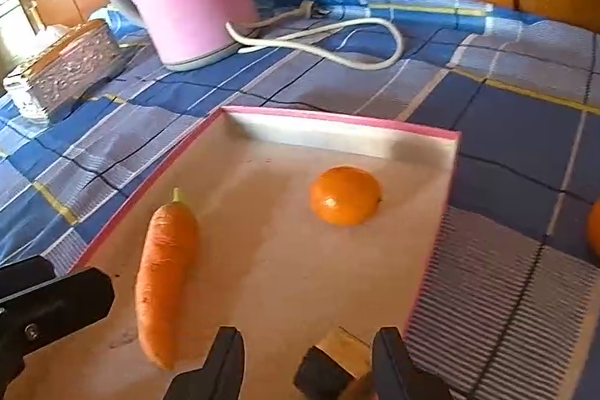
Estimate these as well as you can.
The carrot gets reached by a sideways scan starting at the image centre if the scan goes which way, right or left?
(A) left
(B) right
A
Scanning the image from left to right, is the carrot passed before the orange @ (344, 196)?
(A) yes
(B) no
A
